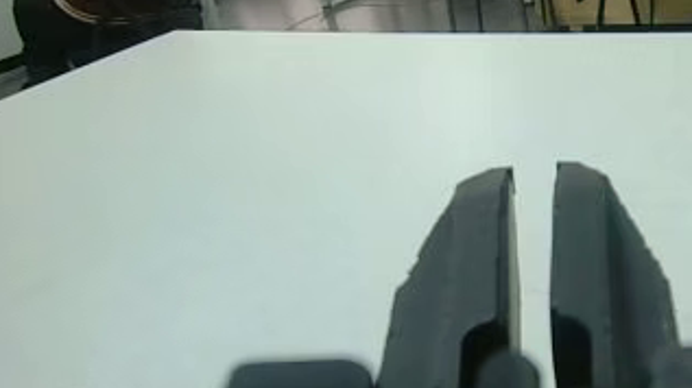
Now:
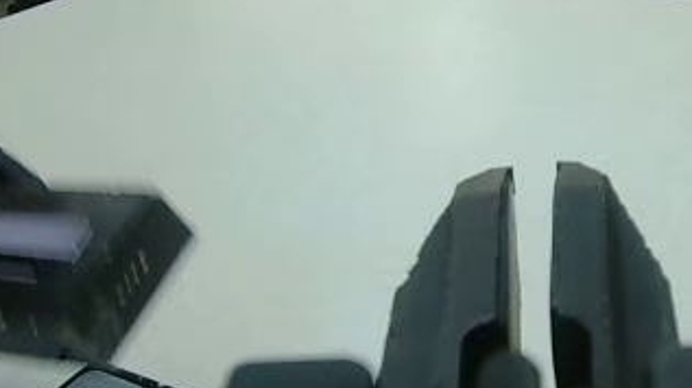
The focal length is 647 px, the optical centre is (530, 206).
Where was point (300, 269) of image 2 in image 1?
[284, 317]
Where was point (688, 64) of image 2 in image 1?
[661, 97]
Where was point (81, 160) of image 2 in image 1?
[81, 226]
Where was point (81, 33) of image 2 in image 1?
[85, 106]
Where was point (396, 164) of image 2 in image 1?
[379, 211]
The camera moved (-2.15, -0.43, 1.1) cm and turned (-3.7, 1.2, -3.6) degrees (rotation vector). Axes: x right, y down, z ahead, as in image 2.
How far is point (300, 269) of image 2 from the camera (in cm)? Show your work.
Match in image 1: (284, 317)
Lens distortion: small
Corrected for the turn = (284, 317) rotated by (3.7, -1.2, 3.6) degrees = (265, 259)
Shift in x = 265 - 300 = -35 px
Pixels from centre = 265 - 530 = -265 px
Depth = (focal length * move right - pixels from centre * move ahead) / shift = (647 * (-2.15) - (-265) * 1.1) / (-35) = (-1391.05 - (-291.5)) / (-35) = -1099.55 / (-35) = 31.4 cm
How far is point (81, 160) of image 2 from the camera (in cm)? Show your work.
Match in image 1: (81, 226)
Lens distortion: small
Corrected for the turn = (81, 226) rotated by (3.7, -1.2, 3.6) degrees = (61, 155)
Shift in x = 61 - 81 = -20 px
Pixels from centre = 61 - 530 = -469 px
Depth = (focal length * move right - pixels from centre * move ahead) / shift = (647 * (-2.15) - (-469) * 1.1) / (-20) = (-1391.05 - (-515.9)) / (-20) = -875.15 / (-20) = 43.8 cm
